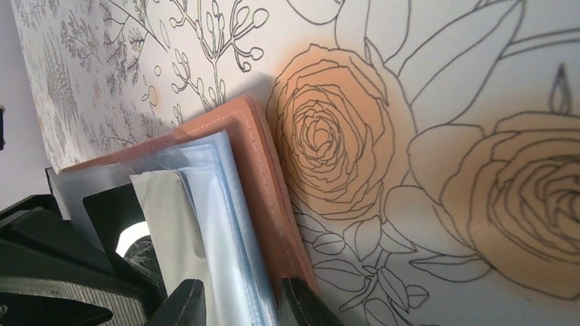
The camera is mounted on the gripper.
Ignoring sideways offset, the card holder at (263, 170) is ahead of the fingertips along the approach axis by 0.9 centimeters.
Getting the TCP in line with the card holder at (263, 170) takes 0.4 centimeters to the right and 3.4 centimeters up.
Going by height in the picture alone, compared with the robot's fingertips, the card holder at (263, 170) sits higher.
